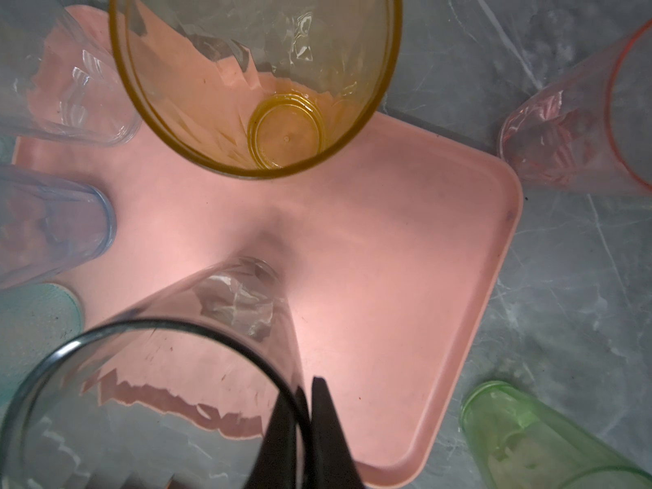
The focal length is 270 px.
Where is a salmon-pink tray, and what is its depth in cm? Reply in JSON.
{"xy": [382, 233], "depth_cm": 22.3}
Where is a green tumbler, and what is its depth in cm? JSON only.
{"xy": [532, 450], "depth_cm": 17.0}
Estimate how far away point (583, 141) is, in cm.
14.6
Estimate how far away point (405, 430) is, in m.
0.239
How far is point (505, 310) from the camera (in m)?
0.231
